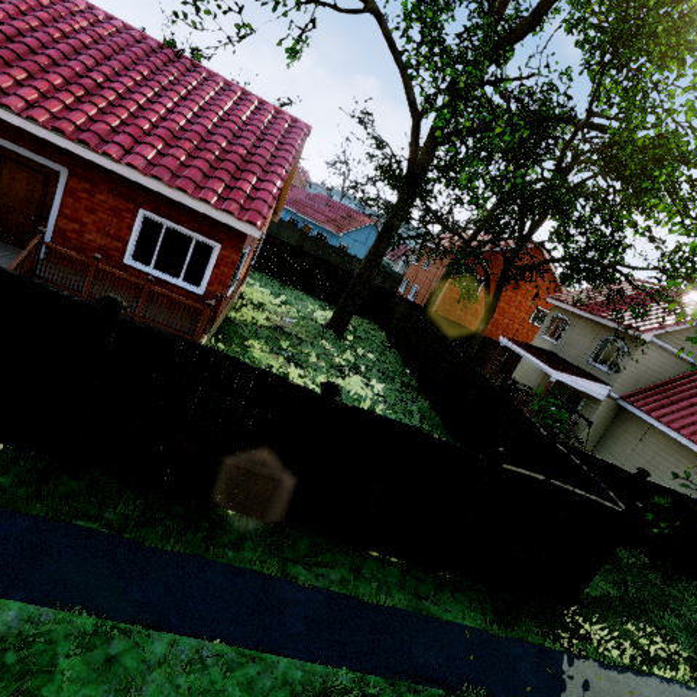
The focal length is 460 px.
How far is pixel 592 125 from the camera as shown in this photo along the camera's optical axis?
1735 centimetres

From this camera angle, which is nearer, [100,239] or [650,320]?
[100,239]

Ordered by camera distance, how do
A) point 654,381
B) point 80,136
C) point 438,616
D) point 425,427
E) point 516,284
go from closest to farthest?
point 438,616
point 80,136
point 425,427
point 654,381
point 516,284

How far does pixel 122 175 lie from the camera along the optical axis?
38.0 ft

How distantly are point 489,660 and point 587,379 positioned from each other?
55.8 ft

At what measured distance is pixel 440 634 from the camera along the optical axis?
6.70m

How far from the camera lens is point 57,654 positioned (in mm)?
4403

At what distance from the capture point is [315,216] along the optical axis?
5672cm

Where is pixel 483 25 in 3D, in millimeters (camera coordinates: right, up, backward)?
(3978, 9301, -14036)

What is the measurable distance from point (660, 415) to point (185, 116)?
2051cm

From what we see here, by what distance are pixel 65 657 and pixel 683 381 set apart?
24271 mm

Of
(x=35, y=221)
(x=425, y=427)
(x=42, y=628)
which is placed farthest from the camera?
(x=425, y=427)

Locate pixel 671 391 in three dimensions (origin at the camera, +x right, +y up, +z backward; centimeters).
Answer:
(1461, -196, -2002)

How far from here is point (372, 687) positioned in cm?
537

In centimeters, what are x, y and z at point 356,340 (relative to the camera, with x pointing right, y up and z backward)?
(46, 30, -2281)

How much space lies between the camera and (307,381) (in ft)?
45.6

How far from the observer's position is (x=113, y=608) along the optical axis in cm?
505

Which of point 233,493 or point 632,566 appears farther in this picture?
point 632,566

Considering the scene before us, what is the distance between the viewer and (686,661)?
28.9ft

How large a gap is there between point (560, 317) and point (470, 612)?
959 inches

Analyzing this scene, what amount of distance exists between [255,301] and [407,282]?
27526 millimetres

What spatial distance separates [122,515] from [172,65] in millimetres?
13476

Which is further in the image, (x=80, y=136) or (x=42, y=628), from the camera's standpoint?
(x=80, y=136)
